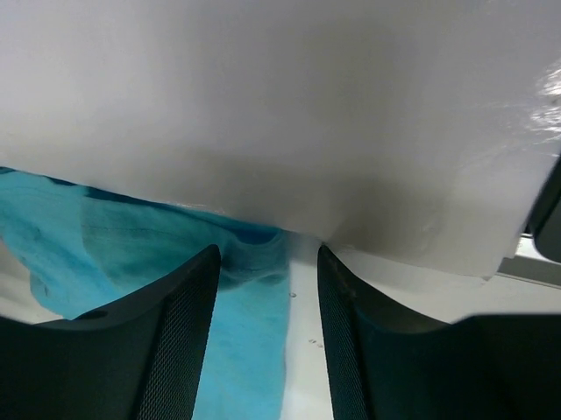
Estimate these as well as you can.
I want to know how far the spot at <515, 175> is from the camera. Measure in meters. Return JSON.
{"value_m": 0.093}
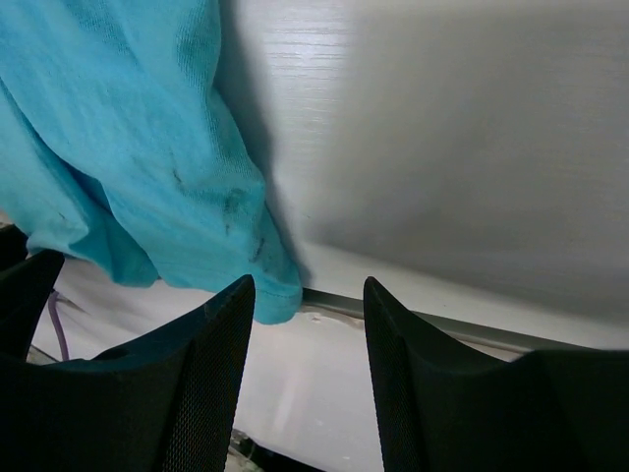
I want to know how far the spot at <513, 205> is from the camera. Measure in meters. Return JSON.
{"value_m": 0.118}
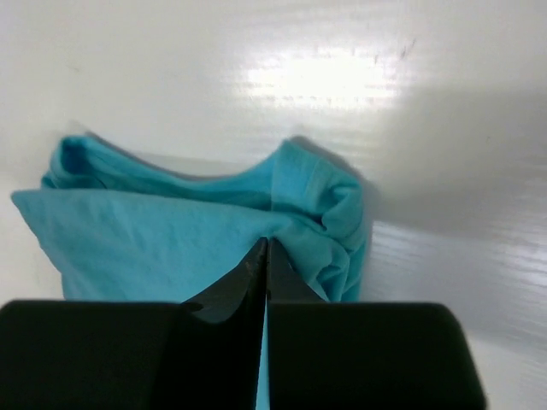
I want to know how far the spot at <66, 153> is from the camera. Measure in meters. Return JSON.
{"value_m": 0.220}
